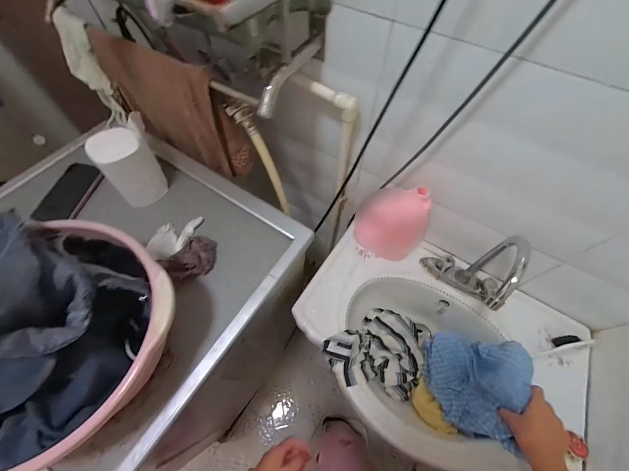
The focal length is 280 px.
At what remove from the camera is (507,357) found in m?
0.546

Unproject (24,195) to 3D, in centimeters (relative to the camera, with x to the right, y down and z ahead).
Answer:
(-53.8, -7.5, 51.6)

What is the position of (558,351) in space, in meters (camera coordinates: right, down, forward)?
(0.539, 0.256, 0.613)

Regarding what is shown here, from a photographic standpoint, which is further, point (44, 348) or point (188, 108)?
point (188, 108)

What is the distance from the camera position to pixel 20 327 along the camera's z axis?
27.9 cm

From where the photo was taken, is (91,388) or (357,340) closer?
(91,388)

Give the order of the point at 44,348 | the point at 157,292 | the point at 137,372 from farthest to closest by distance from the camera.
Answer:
the point at 157,292
the point at 137,372
the point at 44,348

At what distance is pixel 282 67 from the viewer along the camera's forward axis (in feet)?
1.380

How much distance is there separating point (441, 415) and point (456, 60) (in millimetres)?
635

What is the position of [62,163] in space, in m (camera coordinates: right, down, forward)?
(-0.523, -0.150, 0.577)

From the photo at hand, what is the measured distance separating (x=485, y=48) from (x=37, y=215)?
79.2cm

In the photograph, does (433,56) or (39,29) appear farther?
(39,29)

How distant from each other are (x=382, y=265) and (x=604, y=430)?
1.633ft

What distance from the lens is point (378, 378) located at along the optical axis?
60.2 cm

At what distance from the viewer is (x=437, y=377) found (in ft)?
1.899

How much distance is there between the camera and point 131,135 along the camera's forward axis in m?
0.487

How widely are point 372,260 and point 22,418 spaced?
2.049 ft

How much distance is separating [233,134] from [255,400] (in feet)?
3.612

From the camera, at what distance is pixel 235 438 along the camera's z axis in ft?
3.719

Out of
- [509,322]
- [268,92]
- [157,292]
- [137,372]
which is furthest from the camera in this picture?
[509,322]

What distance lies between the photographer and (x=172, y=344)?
0.456 metres

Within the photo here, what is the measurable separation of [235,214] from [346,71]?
35.0 centimetres

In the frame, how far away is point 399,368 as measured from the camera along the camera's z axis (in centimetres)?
59.1
